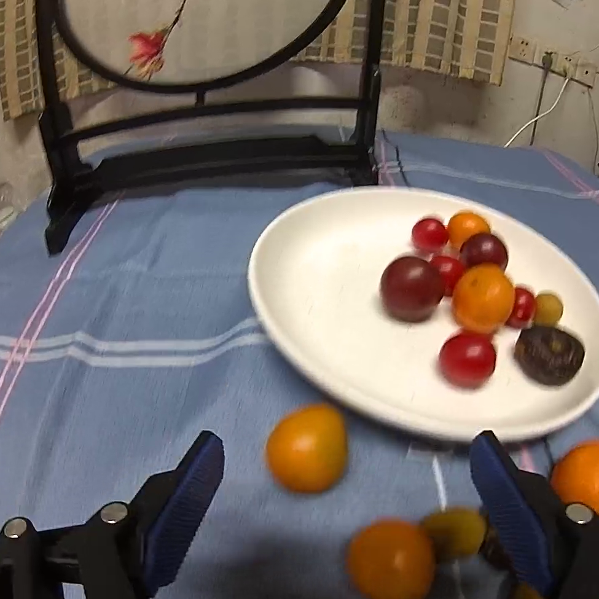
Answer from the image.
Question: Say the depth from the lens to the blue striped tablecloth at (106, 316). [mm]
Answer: That's 234 mm.

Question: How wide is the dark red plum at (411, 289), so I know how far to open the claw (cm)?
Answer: Somewhere near 3.8 cm.

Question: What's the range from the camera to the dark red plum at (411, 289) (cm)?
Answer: 22.0 cm or so.

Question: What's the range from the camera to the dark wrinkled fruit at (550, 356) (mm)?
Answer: 201 mm from the camera.

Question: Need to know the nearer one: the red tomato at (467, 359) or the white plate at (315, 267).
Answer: The red tomato is nearer.

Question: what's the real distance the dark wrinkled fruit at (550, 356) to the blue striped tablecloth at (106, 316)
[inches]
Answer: ~11.7 in

